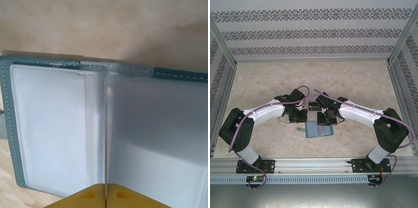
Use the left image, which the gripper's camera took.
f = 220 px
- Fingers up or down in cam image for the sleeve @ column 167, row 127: Up
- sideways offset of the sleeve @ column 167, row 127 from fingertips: Right by 1.3 inches
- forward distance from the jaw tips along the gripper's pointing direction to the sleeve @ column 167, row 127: 1.5 inches
